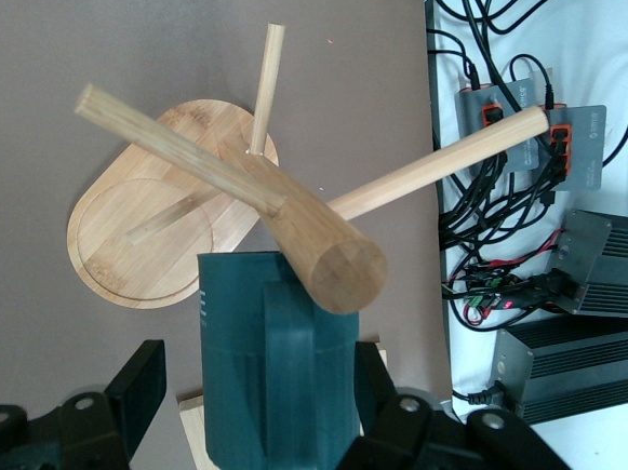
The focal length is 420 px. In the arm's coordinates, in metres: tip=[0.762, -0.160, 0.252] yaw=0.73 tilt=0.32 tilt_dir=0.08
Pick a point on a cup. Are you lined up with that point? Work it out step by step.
Cup: pixel (277, 383)
Spot straight below the gripper: (259, 373)
Error right in the image ≈ 0.004 m
Error up in the image ≈ 0.007 m, after correcting for the viewing angle (in raw pixels, the point is below the landing spot)
Image right, in the arm's axes = (cos(yaw), sin(yaw)) = (cos(0.73), sin(0.73)) = (0.745, 0.667)
Image up, in the arm's axes = (-sin(yaw), cos(yaw)) = (-0.667, 0.745)
Move = error right · image right + error up · image up = 0.004 · (0.745, 0.667) + 0.007 · (-0.667, 0.745) = (-0.002, 0.008) m
Goal = tip + move = (0.762, -0.160) + (-0.002, 0.008) = (0.760, -0.152) m
Distance to move = √((-0.002)² + 0.008²) = 0.008 m
Lined up (within 0.02 m)? 0.008 < 0.02, so yes
